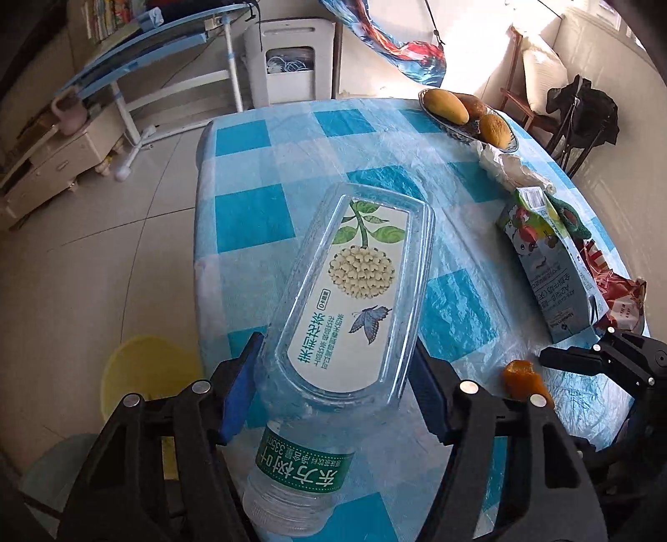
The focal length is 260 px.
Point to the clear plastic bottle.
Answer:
(354,300)

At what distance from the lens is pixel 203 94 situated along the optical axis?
38.56 inches

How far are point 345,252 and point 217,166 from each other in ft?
0.571

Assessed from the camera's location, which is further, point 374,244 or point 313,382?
point 374,244

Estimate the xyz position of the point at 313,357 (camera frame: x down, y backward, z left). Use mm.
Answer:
(29, -82, 6)

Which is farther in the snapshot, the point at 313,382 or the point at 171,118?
the point at 171,118

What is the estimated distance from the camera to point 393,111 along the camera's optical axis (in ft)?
0.892

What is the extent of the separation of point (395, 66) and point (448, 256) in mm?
1120

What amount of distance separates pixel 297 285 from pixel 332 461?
0.225 ft

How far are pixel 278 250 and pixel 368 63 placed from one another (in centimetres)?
110.7

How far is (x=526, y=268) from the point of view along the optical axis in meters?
0.157

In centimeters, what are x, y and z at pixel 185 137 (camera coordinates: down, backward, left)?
(-63.2, -95.1, 69.2)

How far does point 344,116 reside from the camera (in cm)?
25.5

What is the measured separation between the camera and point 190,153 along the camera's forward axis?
88.2 cm

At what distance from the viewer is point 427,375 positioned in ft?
0.273

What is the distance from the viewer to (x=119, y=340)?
0.513 metres

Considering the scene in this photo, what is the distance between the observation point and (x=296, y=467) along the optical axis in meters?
0.073

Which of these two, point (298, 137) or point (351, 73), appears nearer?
point (298, 137)
